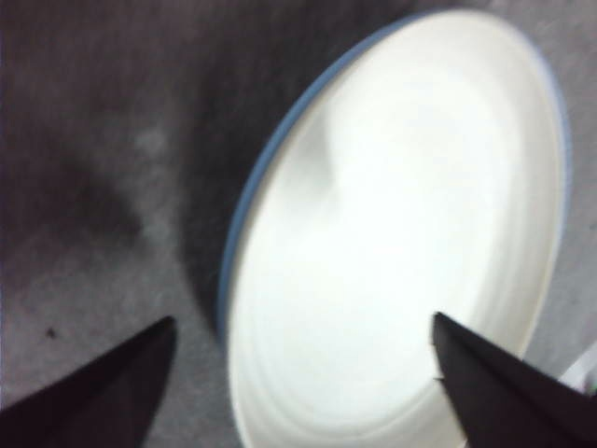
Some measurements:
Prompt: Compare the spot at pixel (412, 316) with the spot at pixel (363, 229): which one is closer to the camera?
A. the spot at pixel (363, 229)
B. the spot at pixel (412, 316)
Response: A

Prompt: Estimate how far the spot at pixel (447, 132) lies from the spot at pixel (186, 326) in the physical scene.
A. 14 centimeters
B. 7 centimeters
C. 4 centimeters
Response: A

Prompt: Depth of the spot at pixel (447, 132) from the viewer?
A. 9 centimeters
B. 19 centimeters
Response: B

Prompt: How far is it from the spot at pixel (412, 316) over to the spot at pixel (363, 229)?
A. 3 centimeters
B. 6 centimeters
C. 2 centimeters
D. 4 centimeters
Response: B

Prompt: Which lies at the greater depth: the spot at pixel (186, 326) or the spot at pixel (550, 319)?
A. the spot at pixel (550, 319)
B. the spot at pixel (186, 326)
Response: A

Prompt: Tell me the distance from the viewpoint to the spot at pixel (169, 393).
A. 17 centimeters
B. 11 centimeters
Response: A

